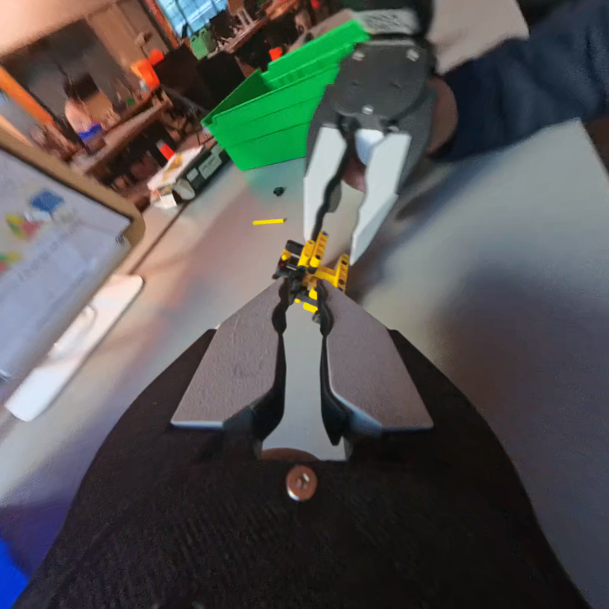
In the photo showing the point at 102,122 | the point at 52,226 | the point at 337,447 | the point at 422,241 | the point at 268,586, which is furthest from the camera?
the point at 102,122

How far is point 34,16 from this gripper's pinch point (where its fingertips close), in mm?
7425

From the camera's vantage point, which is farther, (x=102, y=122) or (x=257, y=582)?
(x=102, y=122)

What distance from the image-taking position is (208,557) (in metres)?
0.041

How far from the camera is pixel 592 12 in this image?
0.214m

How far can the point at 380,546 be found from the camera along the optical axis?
0.042 metres

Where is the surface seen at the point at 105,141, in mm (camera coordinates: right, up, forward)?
(-1391, 1138, 1789)

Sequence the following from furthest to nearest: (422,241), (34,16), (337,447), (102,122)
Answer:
1. (34,16)
2. (102,122)
3. (422,241)
4. (337,447)

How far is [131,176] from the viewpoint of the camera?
13.439 feet

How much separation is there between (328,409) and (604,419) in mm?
152

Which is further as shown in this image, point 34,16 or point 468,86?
point 34,16

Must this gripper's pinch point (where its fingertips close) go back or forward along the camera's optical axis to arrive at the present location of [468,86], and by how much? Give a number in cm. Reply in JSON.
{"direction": "forward", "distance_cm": 8.6}

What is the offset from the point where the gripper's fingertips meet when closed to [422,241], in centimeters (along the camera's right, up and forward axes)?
(10.8, 4.2, 8.0)

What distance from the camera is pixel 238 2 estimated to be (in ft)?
8.448

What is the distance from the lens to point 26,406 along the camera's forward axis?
0.322 meters

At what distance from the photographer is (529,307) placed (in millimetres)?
167

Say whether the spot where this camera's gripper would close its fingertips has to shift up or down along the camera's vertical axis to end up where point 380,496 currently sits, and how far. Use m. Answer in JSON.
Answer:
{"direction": "down", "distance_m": 0.051}

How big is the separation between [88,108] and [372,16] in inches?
201.18

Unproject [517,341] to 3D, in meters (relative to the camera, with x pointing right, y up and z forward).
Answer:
(0.132, -0.023, 0.159)

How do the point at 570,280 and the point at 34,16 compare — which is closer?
the point at 570,280

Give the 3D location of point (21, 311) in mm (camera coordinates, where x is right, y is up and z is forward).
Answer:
(-294, -7, 265)

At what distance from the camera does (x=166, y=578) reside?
39 millimetres

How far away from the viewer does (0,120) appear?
13.859ft

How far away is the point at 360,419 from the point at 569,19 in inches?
15.15

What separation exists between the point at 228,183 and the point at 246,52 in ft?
11.917

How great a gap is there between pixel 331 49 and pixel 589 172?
18.26 inches

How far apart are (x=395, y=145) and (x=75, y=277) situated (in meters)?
0.366
